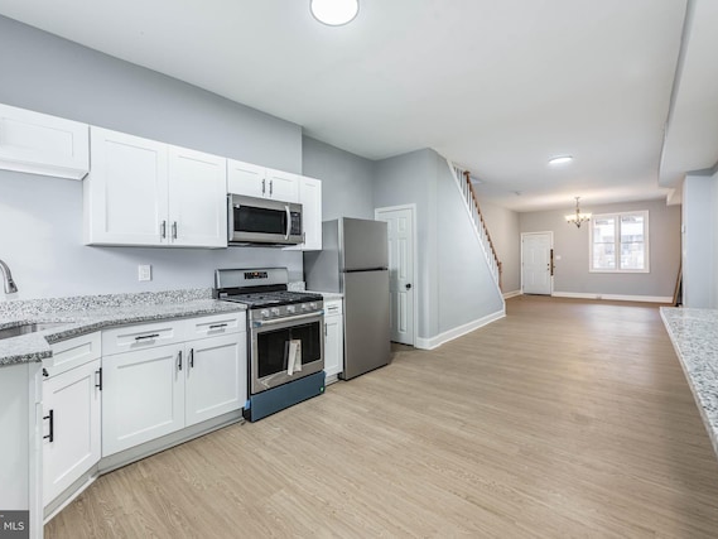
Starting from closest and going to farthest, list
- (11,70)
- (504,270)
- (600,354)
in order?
(11,70) → (600,354) → (504,270)

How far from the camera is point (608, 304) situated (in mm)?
8961

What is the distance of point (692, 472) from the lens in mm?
2104

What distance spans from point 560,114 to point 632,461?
11.1 feet

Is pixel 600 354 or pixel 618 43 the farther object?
pixel 600 354

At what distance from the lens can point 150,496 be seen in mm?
1817

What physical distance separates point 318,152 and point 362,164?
94cm

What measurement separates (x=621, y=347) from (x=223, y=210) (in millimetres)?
5451

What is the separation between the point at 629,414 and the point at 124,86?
15.9ft

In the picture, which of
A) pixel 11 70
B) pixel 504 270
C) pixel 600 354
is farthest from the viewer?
pixel 504 270

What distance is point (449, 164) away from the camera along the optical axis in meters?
5.47

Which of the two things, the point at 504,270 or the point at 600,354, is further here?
the point at 504,270

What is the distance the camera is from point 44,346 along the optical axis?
1260mm

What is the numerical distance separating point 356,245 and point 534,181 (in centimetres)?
500

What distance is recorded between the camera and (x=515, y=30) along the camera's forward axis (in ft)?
7.89

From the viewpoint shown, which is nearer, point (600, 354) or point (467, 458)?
point (467, 458)

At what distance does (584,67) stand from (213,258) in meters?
3.62

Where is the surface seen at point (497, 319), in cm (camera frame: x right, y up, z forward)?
(282, -103, 699)

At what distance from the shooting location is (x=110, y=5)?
81.1 inches

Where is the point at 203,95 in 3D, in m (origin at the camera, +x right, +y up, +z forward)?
(-1.44, 1.61, 3.05)

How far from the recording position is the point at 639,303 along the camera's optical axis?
9.13 metres

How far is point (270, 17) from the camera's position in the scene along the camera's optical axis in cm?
221

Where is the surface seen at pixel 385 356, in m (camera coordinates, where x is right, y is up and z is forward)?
(0.31, -1.07, 4.14)
